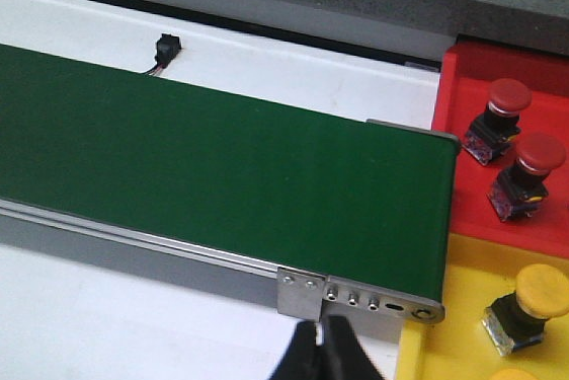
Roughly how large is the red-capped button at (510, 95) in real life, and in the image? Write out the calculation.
True span ~ 3.5 cm
Edge pixels: (489, 95), (531, 95)
Span in pixels = 531 - 489 = 42 px
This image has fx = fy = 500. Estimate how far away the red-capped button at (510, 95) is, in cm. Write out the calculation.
Distance from the camera = focal length * true span / span in pixels = 500 * 3.5 / 42 = 41.7 cm
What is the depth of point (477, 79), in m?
0.550
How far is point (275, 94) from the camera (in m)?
0.526
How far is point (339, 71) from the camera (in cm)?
55.1
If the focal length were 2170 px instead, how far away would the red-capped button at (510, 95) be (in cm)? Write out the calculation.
Distance from the camera = focal length * true span / span in pixels = 2170 * 3.5 / 42 = 180.8 cm
